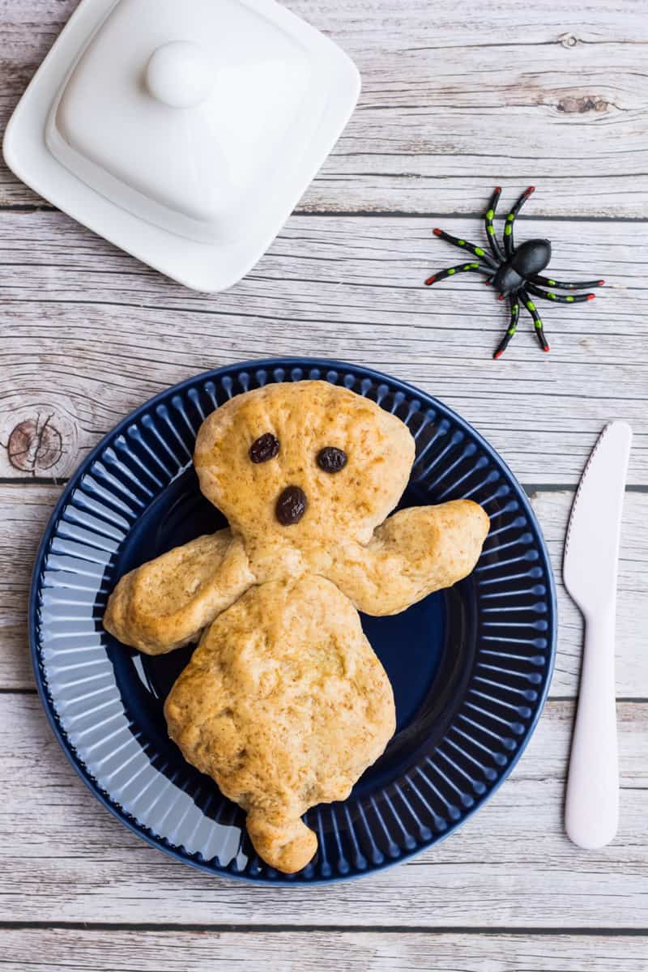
[request] Regardless of distance from the camera, is the white plastic knife or the knife handle bigger?
[reply] the white plastic knife
[request] Can I get the width of the knife handle? Measure in cm.
[reply] 1.7 centimeters
[request] How wide does the blue plate measure? Measure in cm.
[reply] 20.4 centimeters
[request] Calculate the distance from the knife handle at <595, 742> to the plastic toy spider at <515, 271>. Measure in cm.
[reply] 19.3 centimeters
[request] How far away does the plastic toy spider sit from the point where this was shot? Measure in cm.
[reply] 54.0 centimeters
